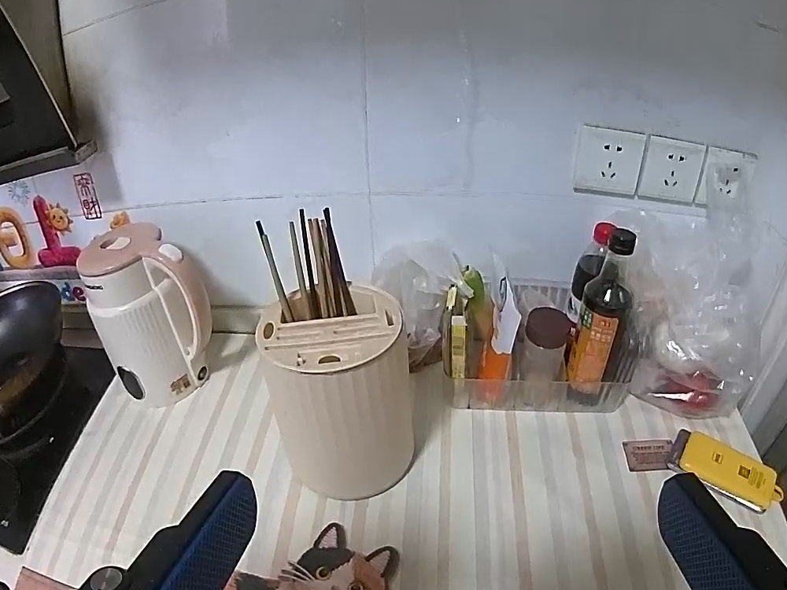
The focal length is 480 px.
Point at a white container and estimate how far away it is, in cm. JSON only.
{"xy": [339, 383], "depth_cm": 41.6}
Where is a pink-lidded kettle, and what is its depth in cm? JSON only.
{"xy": [146, 294], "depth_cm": 52.3}
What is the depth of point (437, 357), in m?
0.71
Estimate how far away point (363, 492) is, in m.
0.52
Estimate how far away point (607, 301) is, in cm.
56.3
